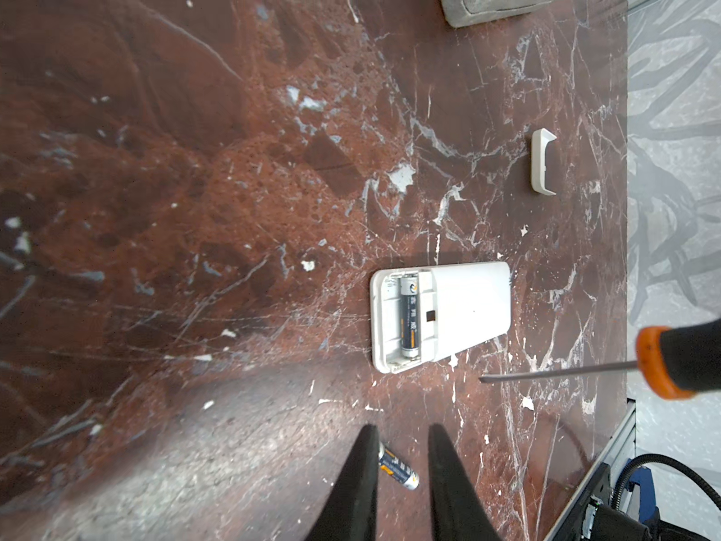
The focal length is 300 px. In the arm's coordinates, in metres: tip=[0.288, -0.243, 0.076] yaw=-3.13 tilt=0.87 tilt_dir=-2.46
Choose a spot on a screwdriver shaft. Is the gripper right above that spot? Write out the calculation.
Screwdriver shaft: pixel (491, 378)
Spot straight below the gripper: (304, 388)
Error right in the picture ≈ 0.163 m
Error up in the picture ≈ -0.030 m (as if seen from straight overhead; perspective puts the point's pixel above the landing spot)
Picture right, in the arm's axes = (cos(yaw), sin(yaw)) = (cos(-3.13), sin(-3.13)) = (-1.000, -0.012)
Picture up, in the arm's axes = (-sin(yaw), cos(yaw)) = (0.012, -1.000)
Move = error right · picture right + error up · picture up = 0.163 · (-1.000, -0.012) + (-0.030) · (0.012, -1.000) = (-0.163, 0.028) m
Target = tip + move = (0.288, -0.243) + (-0.163, 0.028) = (0.125, -0.215) m
Distance to move = √((-0.163)² + 0.028²) = 0.165 m
Lined up (within 0.02 m)? 0.165 ≥ 0.02, so no
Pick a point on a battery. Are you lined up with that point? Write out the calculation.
Battery: pixel (410, 331)
Spot straight below the gripper: (304, 388)
Error right in the picture ≈ 0.057 m
Error up in the picture ≈ 0.019 m
Picture right, in the arm's axes = (cos(yaw), sin(yaw)) = (cos(-3.13), sin(-3.13)) = (-1.000, -0.012)
Picture up, in the arm's axes = (-sin(yaw), cos(yaw)) = (0.012, -1.000)
Move = error right · picture right + error up · picture up = 0.057 · (-1.000, -0.012) + 0.019 · (0.012, -1.000) = (-0.057, -0.020) m
Target = tip + move = (0.288, -0.243) + (-0.057, -0.020) = (0.231, -0.263) m
Distance to move = √((-0.057)² + (-0.020)²) = 0.060 m
Lined up (within 0.02 m)? 0.060 ≥ 0.02, so no
